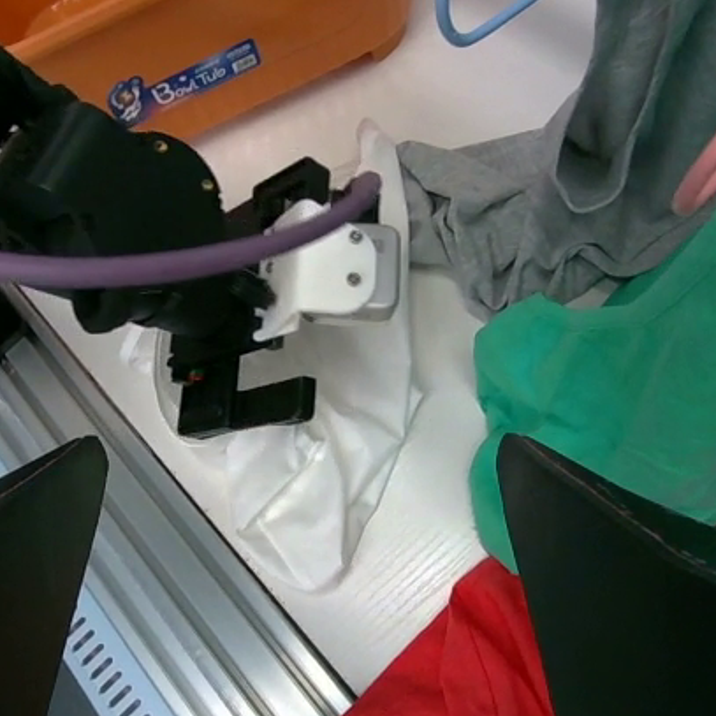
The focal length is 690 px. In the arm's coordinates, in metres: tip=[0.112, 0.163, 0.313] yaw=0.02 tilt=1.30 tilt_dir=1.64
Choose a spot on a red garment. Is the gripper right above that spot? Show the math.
Red garment: pixel (456, 713)
Where the gripper would land: (405, 595)
Offset right in the picture ≈ 0.027 m
Offset up in the picture ≈ -0.066 m
Picture right, in the arm's axes = (cos(yaw), sin(yaw)) = (cos(0.02), sin(0.02)) = (1.000, 0.020)
Picture up, in the arm's axes = (-sin(yaw), cos(yaw)) = (-0.020, 1.000)
Move = offset right × picture right + offset up × picture up = 0.027 × (1.000, 0.020) + (-0.066) × (-0.020, 1.000) = (0.028, -0.065) m
New position = tip + move = (0.112, 0.163) + (0.028, -0.065) = (0.140, 0.098) m
Distance to move = √(0.028² + (-0.065)²) = 0.071 m
Lined up (within 0.02 m)? 0.071 ≥ 0.02, so no
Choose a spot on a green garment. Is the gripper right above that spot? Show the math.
Green garment: pixel (672, 387)
Where the gripper would land: (405, 595)
Offset right in the picture ≈ 0.120 m
Offset up in the picture ≈ 0.055 m
Picture right, in the arm's axes = (cos(yaw), sin(yaw)) = (cos(0.02), sin(0.02)) = (1.000, 0.020)
Picture up, in the arm's axes = (-sin(yaw), cos(yaw)) = (-0.020, 1.000)
Move = offset right × picture right + offset up × picture up = 0.120 × (1.000, 0.020) + 0.055 × (-0.020, 1.000) = (0.119, 0.057) m
New position = tip + move = (0.112, 0.163) + (0.119, 0.057) = (0.231, 0.220) m
Distance to move = √(0.119² + 0.057²) = 0.132 m
Lined up (within 0.02 m)? 0.132 ≥ 0.02, so no
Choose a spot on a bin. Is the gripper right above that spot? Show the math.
Bin: pixel (175, 36)
Where the gripper would land: (405, 595)
Offset right in the picture ≈ -0.127 m
Offset up in the picture ≈ 0.366 m
Picture right, in the arm's axes = (cos(yaw), sin(yaw)) = (cos(0.02), sin(0.02)) = (1.000, 0.020)
Picture up, in the arm's axes = (-sin(yaw), cos(yaw)) = (-0.020, 1.000)
Move = offset right × picture right + offset up × picture up = -0.127 × (1.000, 0.020) + 0.366 × (-0.020, 1.000) = (-0.134, 0.363) m
New position = tip + move = (0.112, 0.163) + (-0.134, 0.363) = (-0.022, 0.526) m
Distance to move = √((-0.134)² + 0.363²) = 0.387 m
Lined up (within 0.02 m)? 0.387 ≥ 0.02, so no
